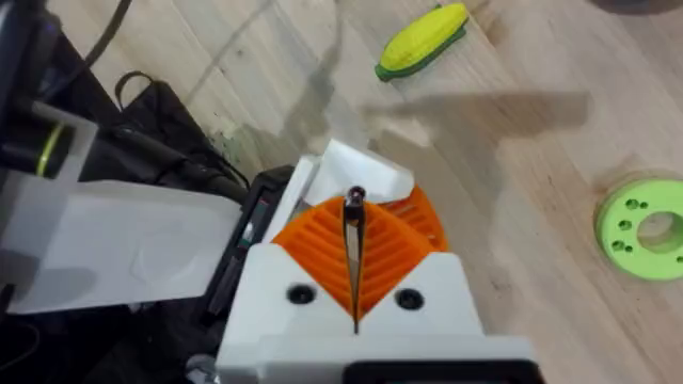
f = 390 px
The front-to-back separation from the point at (x=58, y=171) back to the point at (x=192, y=233) is 0.07 m.
The front-to-back separation from the point at (x=24, y=202) back to the yellow corn vegetable at (x=424, y=38) is 0.19 m.
The distance between the camera and the point at (x=506, y=226) comes out to 0.38 m.
In camera coordinates, the point at (x=665, y=144) has a depth of 0.33 m.
Looking through the camera, the point at (x=447, y=108) is about 0.37 m away.
The point at (x=602, y=332) is at a depth of 0.38 m.
The point at (x=665, y=144) and the yellow corn vegetable at (x=424, y=38) sit about 0.22 m from each other.
